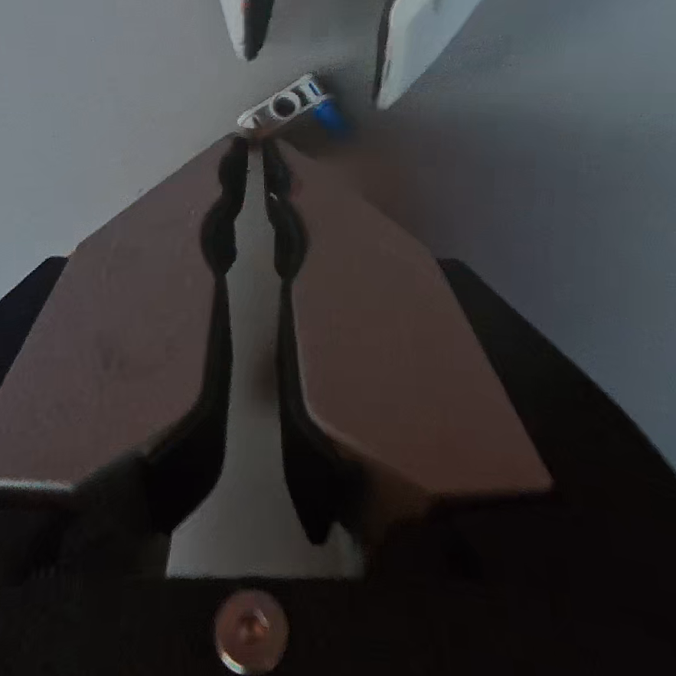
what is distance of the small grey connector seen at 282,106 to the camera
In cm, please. That's 14.4 cm.
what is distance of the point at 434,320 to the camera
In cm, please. That's 8.9 cm.
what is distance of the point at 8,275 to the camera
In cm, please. That's 14.3 cm.
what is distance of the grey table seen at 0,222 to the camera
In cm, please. That's 14.2 cm.
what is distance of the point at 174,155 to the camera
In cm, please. That's 14.5 cm.
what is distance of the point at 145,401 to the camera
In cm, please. That's 7.4 cm.
